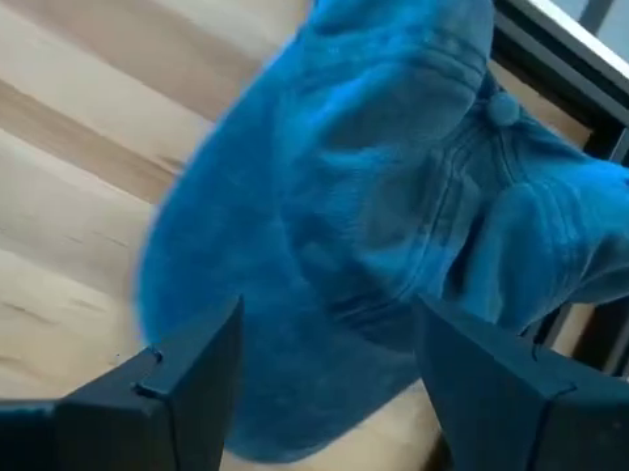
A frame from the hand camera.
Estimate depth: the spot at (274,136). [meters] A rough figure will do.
0.16

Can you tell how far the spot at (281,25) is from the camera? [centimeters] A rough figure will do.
20

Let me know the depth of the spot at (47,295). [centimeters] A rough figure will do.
18

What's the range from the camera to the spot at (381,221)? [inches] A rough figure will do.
6

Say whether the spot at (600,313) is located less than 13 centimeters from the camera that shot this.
No.

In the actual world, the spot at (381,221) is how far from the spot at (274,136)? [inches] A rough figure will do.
2

